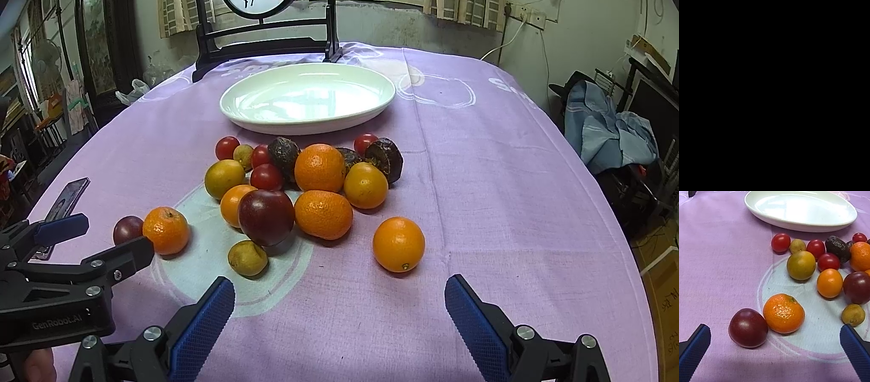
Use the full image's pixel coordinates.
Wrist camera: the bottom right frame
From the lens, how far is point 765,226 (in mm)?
290

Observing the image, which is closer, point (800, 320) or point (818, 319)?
point (800, 320)

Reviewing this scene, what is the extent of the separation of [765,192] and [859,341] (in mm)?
405

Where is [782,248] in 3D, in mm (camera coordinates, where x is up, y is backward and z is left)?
(58, -233, -11)

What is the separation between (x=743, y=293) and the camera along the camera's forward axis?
20.0 centimetres

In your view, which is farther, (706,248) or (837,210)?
(837,210)

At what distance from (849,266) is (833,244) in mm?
54

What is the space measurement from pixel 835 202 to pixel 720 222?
29.7cm

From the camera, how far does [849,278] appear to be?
169mm

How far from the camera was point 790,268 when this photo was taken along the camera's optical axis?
200mm

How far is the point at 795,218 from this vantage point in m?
0.31

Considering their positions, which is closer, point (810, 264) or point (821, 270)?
point (810, 264)

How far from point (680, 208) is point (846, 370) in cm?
51.0

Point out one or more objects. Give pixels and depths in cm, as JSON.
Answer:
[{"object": "mandarin", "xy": [783, 313], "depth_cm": 15.1}, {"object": "dark plum", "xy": [748, 327], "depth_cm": 13.6}, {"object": "white oval plate", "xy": [800, 208], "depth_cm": 34.0}]

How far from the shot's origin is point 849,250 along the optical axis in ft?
0.69

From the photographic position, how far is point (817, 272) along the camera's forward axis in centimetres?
22.4

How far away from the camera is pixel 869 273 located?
0.608ft

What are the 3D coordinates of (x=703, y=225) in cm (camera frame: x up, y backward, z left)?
(13.0, -29.5, 15.2)
